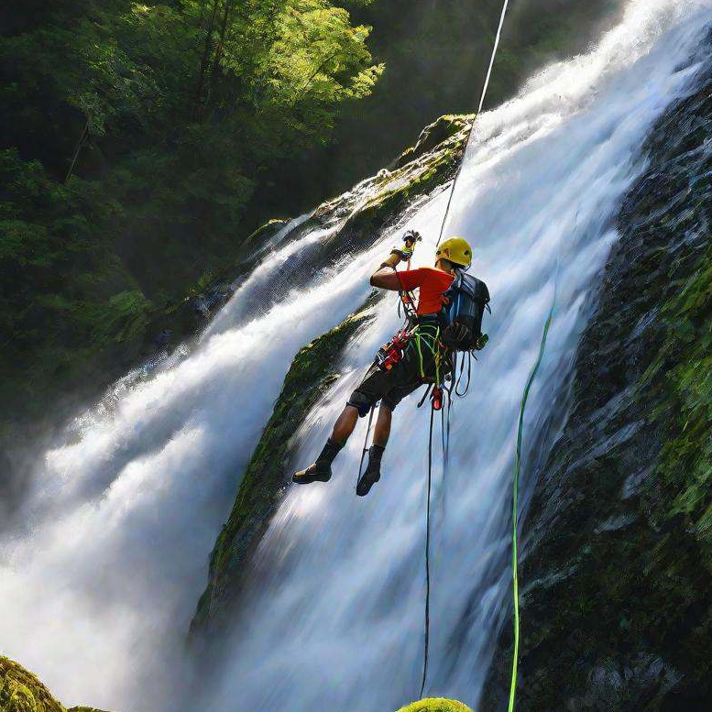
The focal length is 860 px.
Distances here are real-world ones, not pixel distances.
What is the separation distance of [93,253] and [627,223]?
16.0 metres

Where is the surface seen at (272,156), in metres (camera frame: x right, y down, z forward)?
(-2.24, -5.36, 23.14)

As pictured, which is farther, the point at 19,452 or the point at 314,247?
the point at 19,452

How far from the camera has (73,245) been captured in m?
20.5

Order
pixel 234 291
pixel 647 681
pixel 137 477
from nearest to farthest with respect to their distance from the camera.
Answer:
pixel 647 681, pixel 137 477, pixel 234 291

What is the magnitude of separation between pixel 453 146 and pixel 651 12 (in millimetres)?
9421

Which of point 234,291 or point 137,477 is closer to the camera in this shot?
point 137,477

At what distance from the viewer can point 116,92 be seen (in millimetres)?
20386

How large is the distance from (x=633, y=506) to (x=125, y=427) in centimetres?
1195

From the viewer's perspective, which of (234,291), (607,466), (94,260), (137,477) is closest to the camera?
(607,466)

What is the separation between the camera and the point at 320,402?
9.99 m

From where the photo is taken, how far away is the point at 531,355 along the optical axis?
7.86 m

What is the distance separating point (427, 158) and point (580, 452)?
432 inches

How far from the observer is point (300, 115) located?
73.5 feet

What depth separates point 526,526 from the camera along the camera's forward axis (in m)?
6.03

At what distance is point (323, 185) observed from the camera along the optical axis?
25371 millimetres

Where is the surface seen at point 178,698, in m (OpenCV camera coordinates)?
(-1.88, 3.62, 9.11)

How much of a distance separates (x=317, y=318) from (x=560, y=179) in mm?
4351

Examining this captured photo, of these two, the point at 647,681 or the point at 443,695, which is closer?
the point at 647,681

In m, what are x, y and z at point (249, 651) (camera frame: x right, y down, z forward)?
(-0.99, 2.75, 8.02)

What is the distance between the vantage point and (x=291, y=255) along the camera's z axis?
16.1 metres

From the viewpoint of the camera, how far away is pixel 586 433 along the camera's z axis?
5952 millimetres

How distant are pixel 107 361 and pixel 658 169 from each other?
537 inches
